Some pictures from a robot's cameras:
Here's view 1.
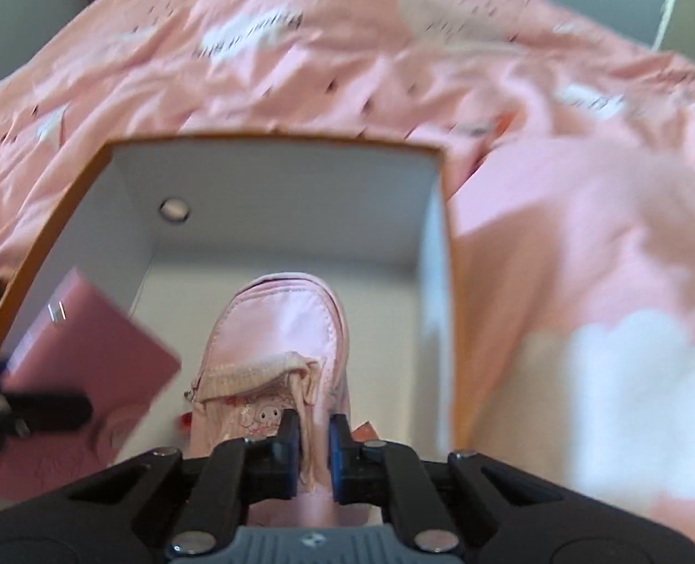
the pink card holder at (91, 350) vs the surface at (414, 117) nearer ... The pink card holder at (91, 350)
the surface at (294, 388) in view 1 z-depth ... 13.9 centimetres
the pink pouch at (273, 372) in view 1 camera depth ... 14.6 centimetres
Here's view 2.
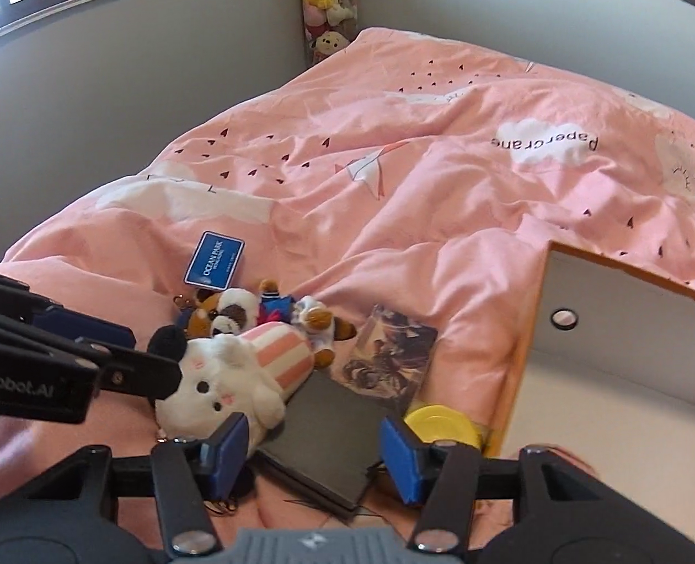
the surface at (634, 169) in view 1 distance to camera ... 26.5 centimetres
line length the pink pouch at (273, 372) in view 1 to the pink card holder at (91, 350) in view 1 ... 8.4 centimetres
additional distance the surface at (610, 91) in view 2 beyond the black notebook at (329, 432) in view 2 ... 53.9 centimetres
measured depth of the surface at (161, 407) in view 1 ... 24.7 centimetres
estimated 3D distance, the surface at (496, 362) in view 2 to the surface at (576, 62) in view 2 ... 177.5 centimetres
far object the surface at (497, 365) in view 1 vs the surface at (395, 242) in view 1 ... The surface at (395, 242) in view 1
